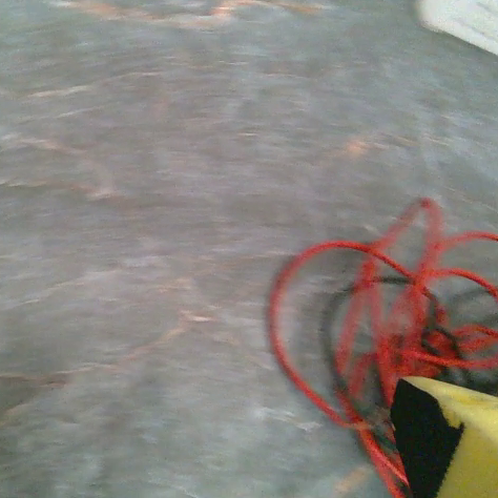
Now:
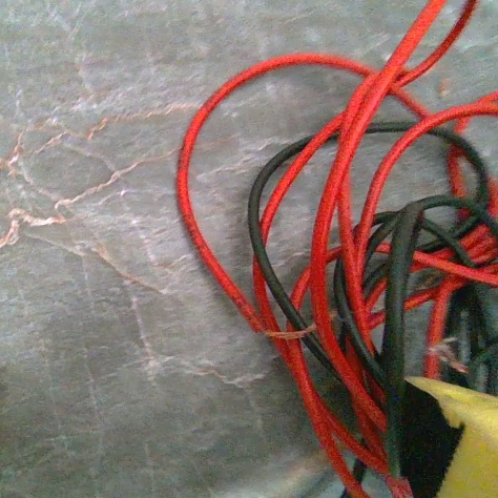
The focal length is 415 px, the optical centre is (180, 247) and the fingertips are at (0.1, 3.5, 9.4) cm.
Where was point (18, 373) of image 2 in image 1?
[185, 413]
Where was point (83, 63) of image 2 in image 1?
[223, 222]
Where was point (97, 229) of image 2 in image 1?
[228, 325]
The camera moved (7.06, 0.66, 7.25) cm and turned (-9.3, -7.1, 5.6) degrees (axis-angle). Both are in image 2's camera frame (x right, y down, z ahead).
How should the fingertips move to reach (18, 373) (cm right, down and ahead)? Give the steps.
Match in image 1: (185, 413)
Lens distortion: small
Without the rotation = (185, 413) rotated by (9.3, 7.1, -5.6) degrees = (248, 337)
Shift in x = 248 − 18 = 230 px
Pixels from centre = 248 − 180 = 68 px
Depth = (focal length × move right − pixels from centre × move ahead) ÷ shift = (415 × 7.06 − 68 × 7.25) ÷ 230 = (2929.9 − 493) ÷ 230 = 2436.9 ÷ 230 = 10.6 cm
Right of the camera = (x − centre x) × depth ÷ focal length = (18 − 180) × 10.6 ÷ 415 = -4.1 cm
Down from the camera = (y − centre y) × depth ÷ focal length = (373 − 247) × 10.6 ÷ 415 = 3.2 cm
Offset = (right, down, depth) − fingertips = (-4.1, 3.2, 10.6) − (0.1, 3.5, 9.4) = (-4.2, -0.3, 1.2) cm
Between the fingers? maybe
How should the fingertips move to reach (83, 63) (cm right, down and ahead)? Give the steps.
Match in image 1: (223, 222)
Lens distortion: small
Without the rotation = (223, 222) rotated by (9.3, 7.1, -5.6) degrees = (271, 145)
Shift in x = 271 − 83 = 188 px
Pixels from centre = 271 − 180 = 91 px
Depth = (focal length × move right − pixels from centre × move ahead) ÷ shift = (415 × 7.06 − 91 × 7.25) ÷ 188 = (2929.9 − 659.75) ÷ 188 = 2270.15 ÷ 188 = 12.1 cm
Right of the camera = (x − centre x) × depth ÷ focal length = (83 − 180) × 12.1 ÷ 415 = -2.8 cm
Down from the camera = (y − centre y) × depth ÷ focal length = (63 − 247) × 12.1 ÷ 415 = -5.4 cm
Offset = (right, down, depth) − fingertips = (-2.8, -5.4, 12.1) − (0.1, 3.5, 9.4) = (-2.9, -8.9, 2.7) cm
Between the fingers? no
